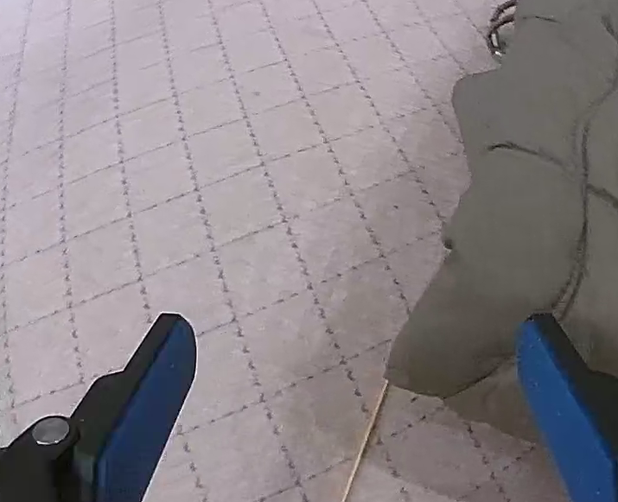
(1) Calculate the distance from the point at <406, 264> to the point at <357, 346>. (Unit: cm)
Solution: I'd say 4.6 centimeters.
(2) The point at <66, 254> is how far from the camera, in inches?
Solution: I'd say 9.4 inches.
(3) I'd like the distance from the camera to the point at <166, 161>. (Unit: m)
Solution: I'd estimate 0.269 meters.
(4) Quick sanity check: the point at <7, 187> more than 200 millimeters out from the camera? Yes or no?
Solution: yes
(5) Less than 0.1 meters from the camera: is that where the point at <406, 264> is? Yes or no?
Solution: no
